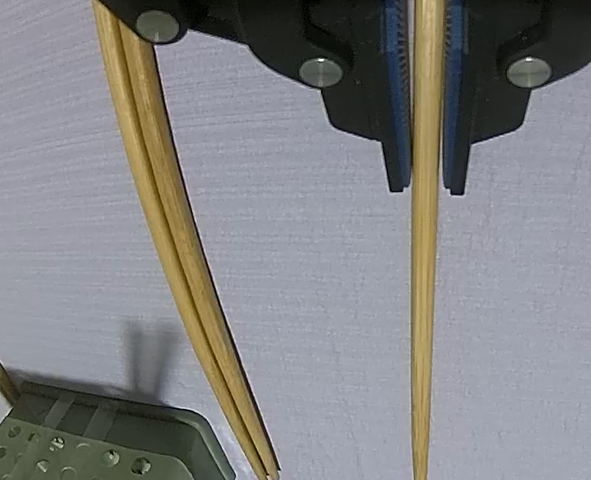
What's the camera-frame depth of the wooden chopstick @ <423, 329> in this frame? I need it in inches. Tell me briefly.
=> Somewhere near 6 inches.
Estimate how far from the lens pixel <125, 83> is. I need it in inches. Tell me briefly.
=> Somewhere near 6 inches.
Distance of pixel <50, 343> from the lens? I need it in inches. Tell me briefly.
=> Somewhere near 9 inches.
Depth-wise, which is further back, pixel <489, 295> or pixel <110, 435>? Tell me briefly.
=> Pixel <110, 435> is farther.
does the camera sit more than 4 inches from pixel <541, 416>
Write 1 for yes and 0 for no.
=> 1
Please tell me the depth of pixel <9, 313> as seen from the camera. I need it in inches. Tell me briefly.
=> 9 inches, roughly.
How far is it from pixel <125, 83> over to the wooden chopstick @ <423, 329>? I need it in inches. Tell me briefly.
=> It's about 5 inches.
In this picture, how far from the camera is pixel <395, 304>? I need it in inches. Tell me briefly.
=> 6 inches.
